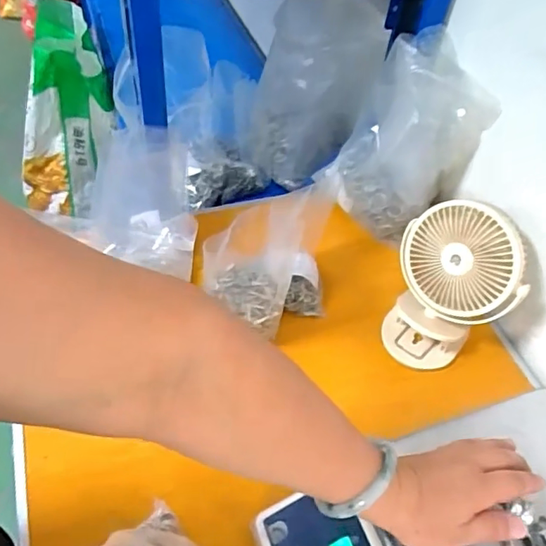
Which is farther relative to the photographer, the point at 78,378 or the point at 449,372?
the point at 449,372

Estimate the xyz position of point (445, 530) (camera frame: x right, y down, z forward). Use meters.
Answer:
(0.121, 0.181, 0.366)

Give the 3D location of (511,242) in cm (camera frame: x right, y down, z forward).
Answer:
(25.7, -3.3, 56.3)

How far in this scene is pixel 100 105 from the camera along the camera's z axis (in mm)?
1251

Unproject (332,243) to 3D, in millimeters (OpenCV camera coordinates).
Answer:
(88, -43, 770)

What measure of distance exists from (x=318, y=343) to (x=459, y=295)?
0.18 meters

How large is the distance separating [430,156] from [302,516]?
1.565 ft

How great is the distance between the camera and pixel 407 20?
730 mm

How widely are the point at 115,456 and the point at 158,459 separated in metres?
0.04

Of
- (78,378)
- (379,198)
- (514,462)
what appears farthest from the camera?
(379,198)

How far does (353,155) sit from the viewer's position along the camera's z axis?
756 mm

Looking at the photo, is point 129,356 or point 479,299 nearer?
point 129,356

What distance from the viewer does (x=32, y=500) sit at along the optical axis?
0.53 metres

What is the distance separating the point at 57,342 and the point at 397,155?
60.0 centimetres

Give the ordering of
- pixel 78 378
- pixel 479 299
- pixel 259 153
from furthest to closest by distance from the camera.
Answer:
pixel 259 153
pixel 479 299
pixel 78 378

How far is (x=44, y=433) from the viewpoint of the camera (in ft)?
1.78

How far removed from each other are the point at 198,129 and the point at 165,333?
713 mm

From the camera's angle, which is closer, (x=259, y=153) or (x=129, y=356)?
(x=129, y=356)

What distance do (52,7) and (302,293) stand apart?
109.4 cm

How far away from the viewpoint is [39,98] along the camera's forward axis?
4.034ft

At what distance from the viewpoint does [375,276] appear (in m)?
0.74

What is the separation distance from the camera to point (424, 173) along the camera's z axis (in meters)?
0.71

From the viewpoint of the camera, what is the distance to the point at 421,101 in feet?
2.17
